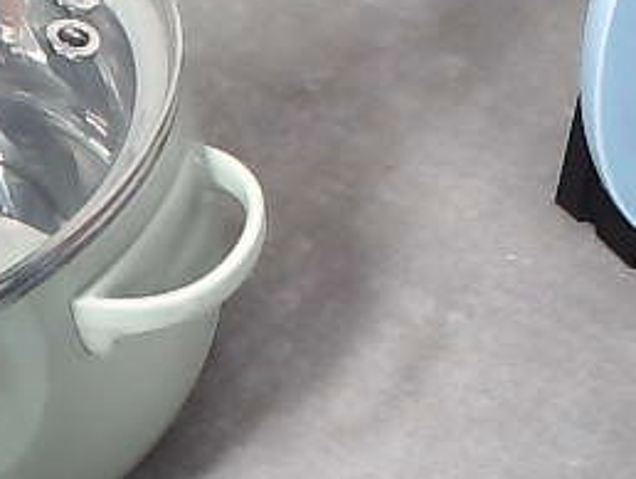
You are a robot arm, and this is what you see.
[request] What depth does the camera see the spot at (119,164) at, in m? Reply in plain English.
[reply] I'd say 0.333 m.
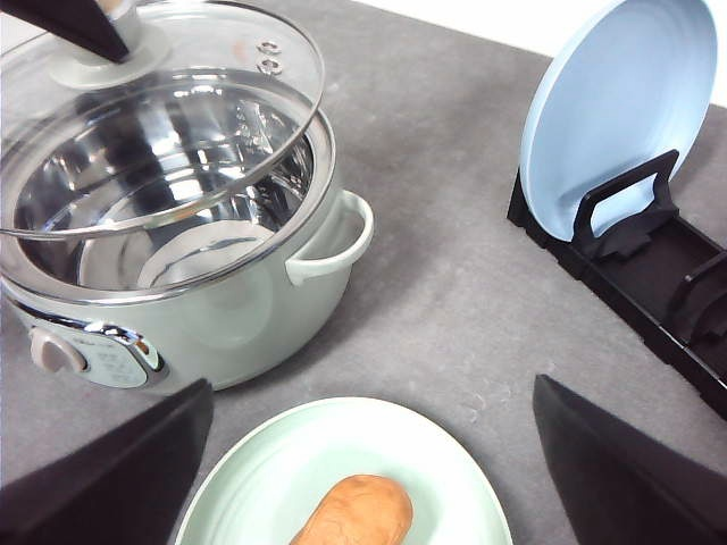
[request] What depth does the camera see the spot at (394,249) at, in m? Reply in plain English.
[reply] I'd say 0.478 m.
